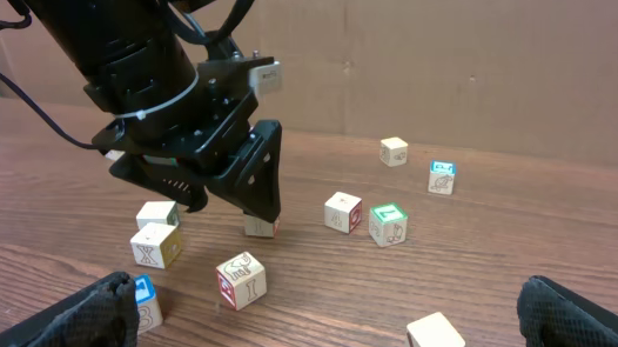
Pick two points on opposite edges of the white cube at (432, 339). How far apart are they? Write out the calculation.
Real size ≈ 3.8 cm
Endpoints: (405, 339), (462, 339)
Apparent size = 462 − 405 = 57 px
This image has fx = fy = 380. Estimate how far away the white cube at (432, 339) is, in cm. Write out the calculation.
Distance from the camera = focal length × real size / apparent size = 380 × 3.8 / 57 = 25.3 cm
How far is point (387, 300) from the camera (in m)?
0.326
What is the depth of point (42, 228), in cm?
41.2
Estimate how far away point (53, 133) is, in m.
0.646
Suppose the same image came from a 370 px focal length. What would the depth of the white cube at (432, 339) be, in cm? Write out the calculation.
Distance from the camera = focal length × real size / apparent size = 370 × 3.8 / 57 = 24.7 cm
